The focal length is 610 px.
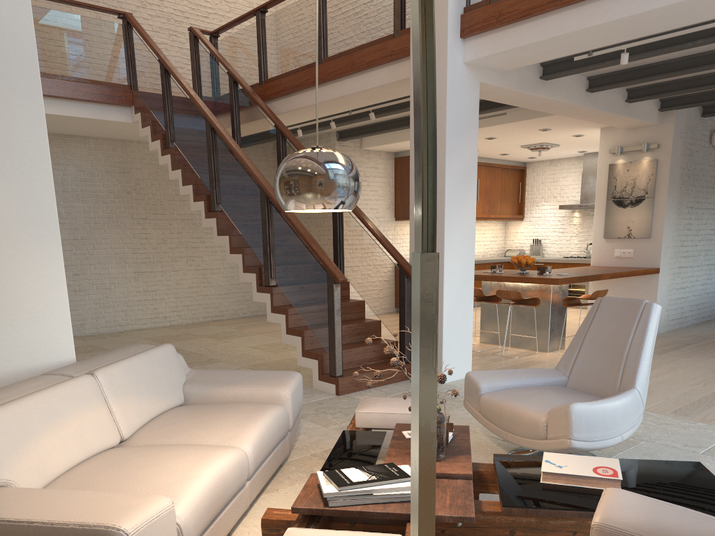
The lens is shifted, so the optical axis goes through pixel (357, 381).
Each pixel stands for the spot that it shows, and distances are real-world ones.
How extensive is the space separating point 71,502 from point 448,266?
423 centimetres

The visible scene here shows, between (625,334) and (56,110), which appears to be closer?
(625,334)

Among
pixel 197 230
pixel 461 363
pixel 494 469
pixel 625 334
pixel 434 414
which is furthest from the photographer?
pixel 197 230

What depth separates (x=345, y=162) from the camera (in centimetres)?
213

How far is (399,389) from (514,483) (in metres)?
3.09

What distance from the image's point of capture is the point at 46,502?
2.14m

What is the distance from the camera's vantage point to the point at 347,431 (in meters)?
3.47

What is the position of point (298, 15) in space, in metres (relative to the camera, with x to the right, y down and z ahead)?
(-0.67, -4.17, 6.92)

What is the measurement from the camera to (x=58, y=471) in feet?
8.63

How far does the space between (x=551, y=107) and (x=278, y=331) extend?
480cm

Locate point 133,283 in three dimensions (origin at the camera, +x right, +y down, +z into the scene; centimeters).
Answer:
(-353, -154, 958)

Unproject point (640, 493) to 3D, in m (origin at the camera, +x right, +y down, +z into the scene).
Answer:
(1.17, 0.46, 2.53)

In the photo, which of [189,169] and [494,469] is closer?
[494,469]

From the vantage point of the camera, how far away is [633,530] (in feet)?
6.44

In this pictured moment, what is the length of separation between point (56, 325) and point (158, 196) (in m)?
6.78

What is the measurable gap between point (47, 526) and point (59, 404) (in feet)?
3.11

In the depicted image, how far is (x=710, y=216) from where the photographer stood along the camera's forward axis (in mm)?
9015

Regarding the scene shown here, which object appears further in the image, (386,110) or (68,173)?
(68,173)

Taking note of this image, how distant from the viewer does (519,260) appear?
24.5 ft

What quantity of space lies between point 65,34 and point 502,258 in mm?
8233

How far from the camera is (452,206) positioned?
5550 millimetres

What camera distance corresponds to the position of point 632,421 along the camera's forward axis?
3.44m

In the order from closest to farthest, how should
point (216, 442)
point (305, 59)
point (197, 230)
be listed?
point (216, 442) → point (305, 59) → point (197, 230)
